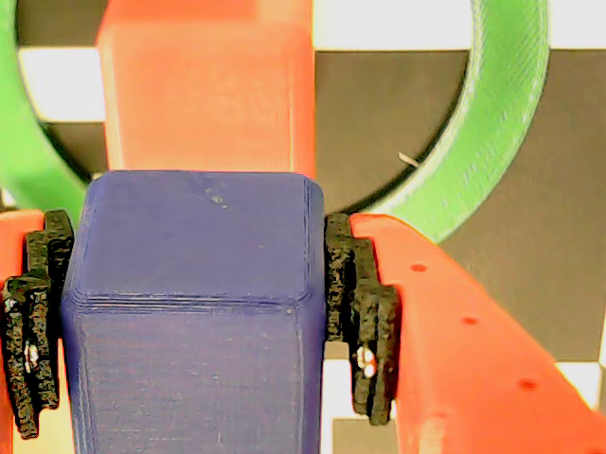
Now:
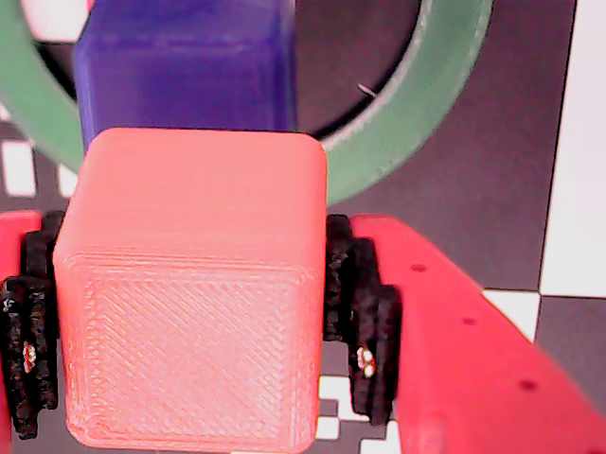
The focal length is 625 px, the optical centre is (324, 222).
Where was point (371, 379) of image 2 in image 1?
moved
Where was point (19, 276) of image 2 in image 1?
on the gripper
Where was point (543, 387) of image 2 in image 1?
on the gripper
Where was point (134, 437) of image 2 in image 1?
out of view
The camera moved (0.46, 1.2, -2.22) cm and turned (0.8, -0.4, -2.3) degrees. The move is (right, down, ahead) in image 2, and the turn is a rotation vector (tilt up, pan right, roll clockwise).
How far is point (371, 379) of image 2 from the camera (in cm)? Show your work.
In image 1: it moved, so can't triangulate
Depth by eye ≈ 10.6 cm
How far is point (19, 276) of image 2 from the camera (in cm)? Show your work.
In image 1: it moves with the camera, so can't triangulate
Depth by eye ≈ 10.7 cm
